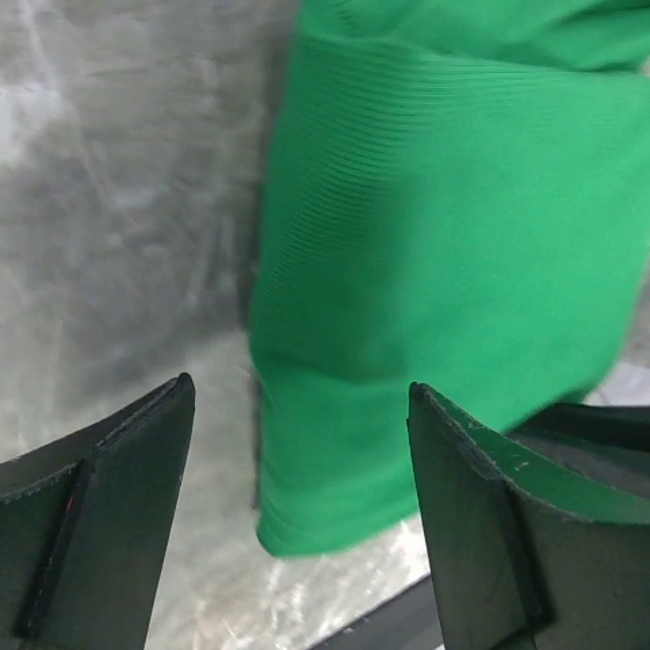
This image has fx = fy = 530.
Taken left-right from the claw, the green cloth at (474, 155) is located 0.047 m to the right.
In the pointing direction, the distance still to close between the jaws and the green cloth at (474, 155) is 0.047 m.
